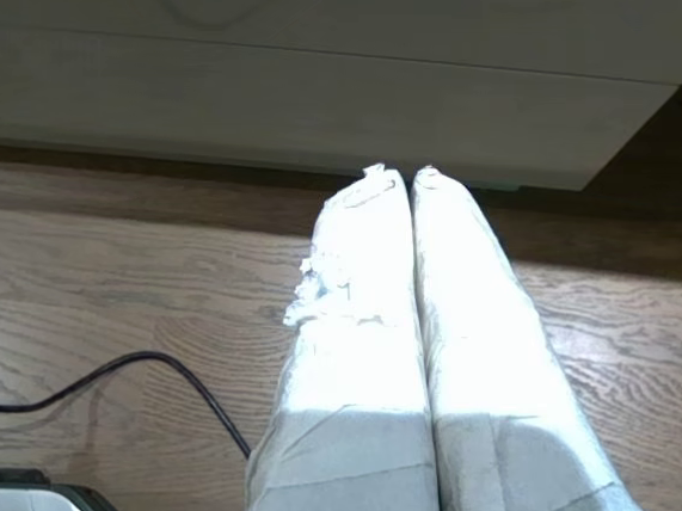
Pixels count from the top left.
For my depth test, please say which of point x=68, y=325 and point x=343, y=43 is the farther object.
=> point x=68, y=325
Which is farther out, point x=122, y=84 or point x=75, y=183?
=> point x=75, y=183
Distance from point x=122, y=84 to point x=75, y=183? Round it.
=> roughly 29 centimeters
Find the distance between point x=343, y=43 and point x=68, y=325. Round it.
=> roughly 50 centimeters
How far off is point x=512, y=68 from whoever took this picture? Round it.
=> roughly 58 centimeters
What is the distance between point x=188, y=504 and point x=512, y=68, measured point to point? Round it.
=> roughly 56 centimeters
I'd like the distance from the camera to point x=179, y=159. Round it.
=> roughly 86 centimeters
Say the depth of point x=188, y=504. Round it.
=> roughly 83 centimeters
